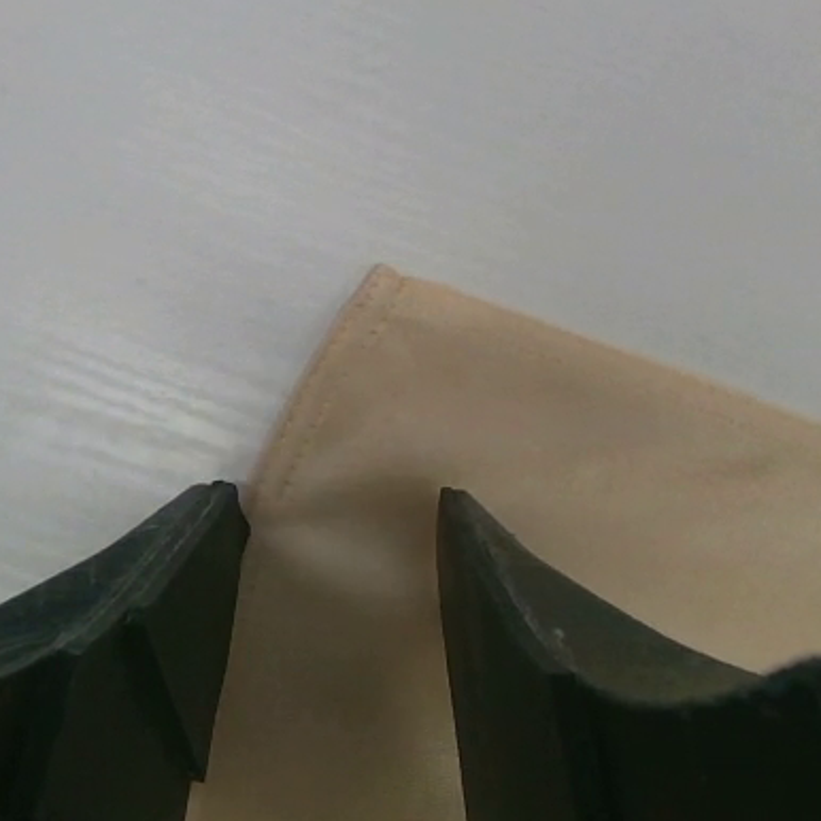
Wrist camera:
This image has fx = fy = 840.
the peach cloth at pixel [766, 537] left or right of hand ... right
